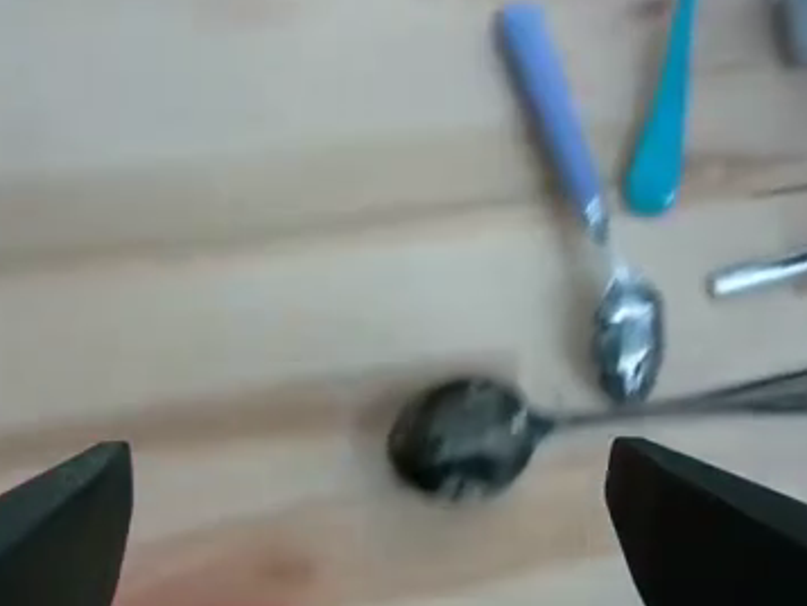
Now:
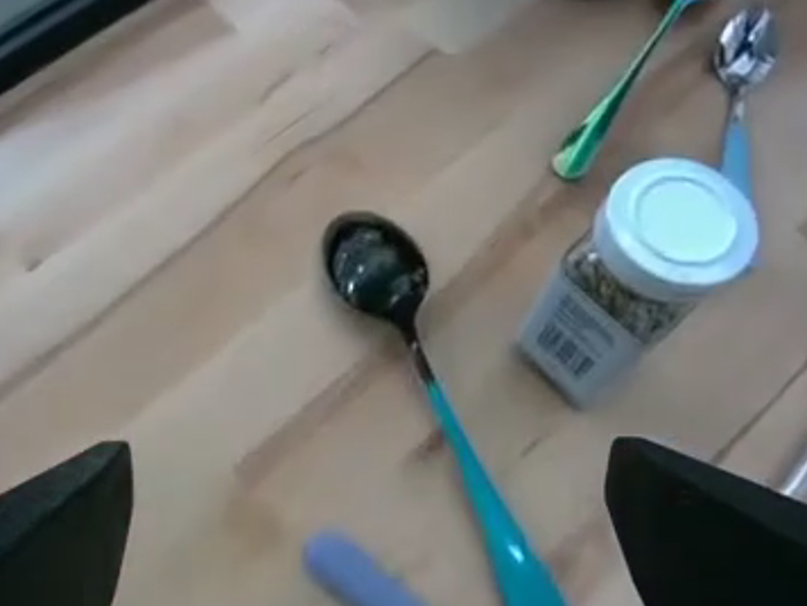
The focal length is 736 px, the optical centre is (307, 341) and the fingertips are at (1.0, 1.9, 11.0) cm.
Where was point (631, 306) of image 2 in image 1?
out of view
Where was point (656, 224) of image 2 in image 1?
out of view
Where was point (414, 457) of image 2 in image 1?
[628, 14]
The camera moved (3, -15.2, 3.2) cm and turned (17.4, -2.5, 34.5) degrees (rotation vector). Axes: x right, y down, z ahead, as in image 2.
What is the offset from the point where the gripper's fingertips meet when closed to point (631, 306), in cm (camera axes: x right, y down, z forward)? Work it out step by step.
Same point in image 1: out of view, so can't triangulate
Estimated depth: about 23.1 cm
Right of the camera = (x - centre x) * depth / focal length = (631 - 307) * 23.1 / 736 = 10.2 cm
Down from the camera = (y - centre y) * depth / focal length = (306 - 341) * 23.1 / 736 = -1.1 cm
From the fingertips = (right, down, depth) - fingertips = (10.2, -1.1, 23.1) - (1.0, 1.9, 11.0) = (9.2, -3.0, 12.1) cm
Between the fingers? no
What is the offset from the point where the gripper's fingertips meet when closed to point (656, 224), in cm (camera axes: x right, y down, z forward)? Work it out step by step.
Same point in image 1: out of view, so can't triangulate
Estimated depth: about 21.7 cm
Right of the camera = (x - centre x) * depth / focal length = (656 - 307) * 21.7 / 736 = 10.3 cm
Down from the camera = (y - centre y) * depth / focal length = (224 - 341) * 21.7 / 736 = -3.4 cm
From the fingertips = (right, down, depth) - fingertips = (10.3, -3.4, 21.7) - (1.0, 1.9, 11.0) = (9.3, -5.3, 10.7) cm
Between the fingers? no
